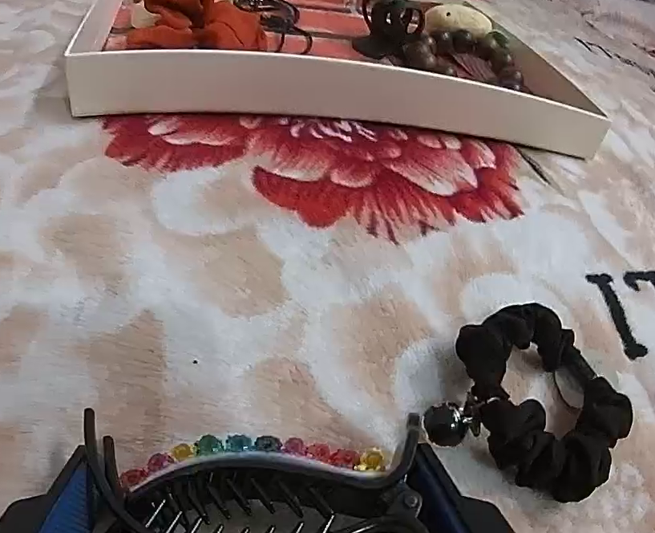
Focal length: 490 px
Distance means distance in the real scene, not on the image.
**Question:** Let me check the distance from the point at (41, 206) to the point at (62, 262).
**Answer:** About 3.5 centimeters.

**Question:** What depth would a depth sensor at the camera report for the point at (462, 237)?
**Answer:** The point at (462, 237) sits about 20.6 centimeters away.

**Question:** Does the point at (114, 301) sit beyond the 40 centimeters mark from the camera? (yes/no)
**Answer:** No.

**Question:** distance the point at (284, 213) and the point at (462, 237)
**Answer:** The distance is about 7.6 centimeters.

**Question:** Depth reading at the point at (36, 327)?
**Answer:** The camera is 13.5 centimeters from the point at (36, 327).

